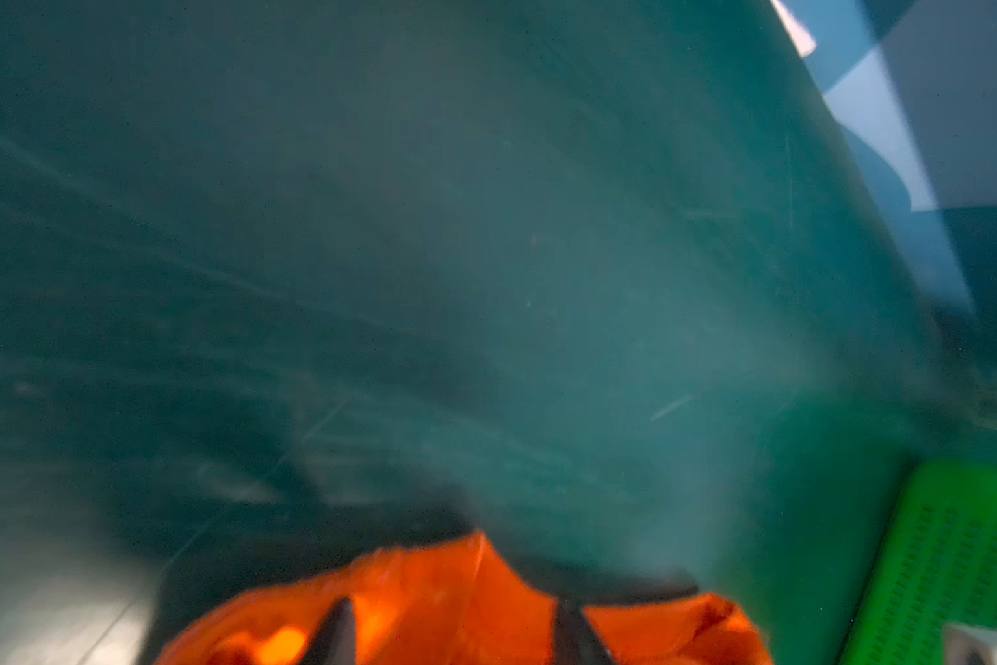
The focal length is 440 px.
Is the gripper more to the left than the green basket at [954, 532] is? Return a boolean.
True
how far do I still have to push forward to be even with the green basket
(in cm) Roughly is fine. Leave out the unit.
16
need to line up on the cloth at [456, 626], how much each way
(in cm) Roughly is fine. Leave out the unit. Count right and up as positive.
(0, -4)
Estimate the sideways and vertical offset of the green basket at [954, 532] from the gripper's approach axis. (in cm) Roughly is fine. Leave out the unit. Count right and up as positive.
(37, -18)
